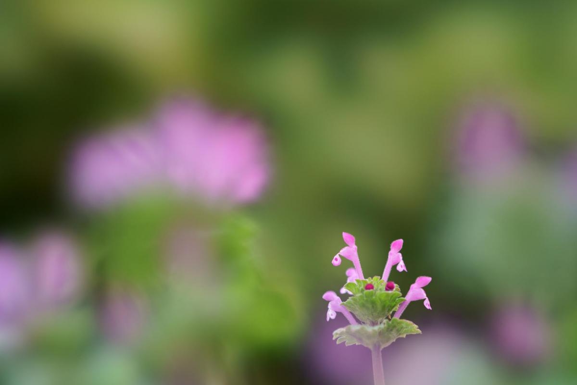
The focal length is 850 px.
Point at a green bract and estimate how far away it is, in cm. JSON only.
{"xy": [375, 333], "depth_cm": 21.6}
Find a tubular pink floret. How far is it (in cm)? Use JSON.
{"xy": [349, 254], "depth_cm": 24.4}
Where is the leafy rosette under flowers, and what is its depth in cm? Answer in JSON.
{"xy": [373, 315], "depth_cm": 22.1}
